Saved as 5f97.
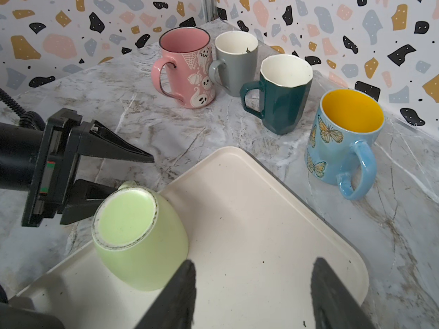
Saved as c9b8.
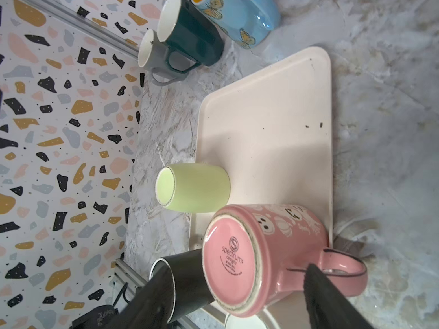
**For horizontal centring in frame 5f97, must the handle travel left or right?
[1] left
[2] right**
1

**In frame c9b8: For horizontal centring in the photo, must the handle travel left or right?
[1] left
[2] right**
1

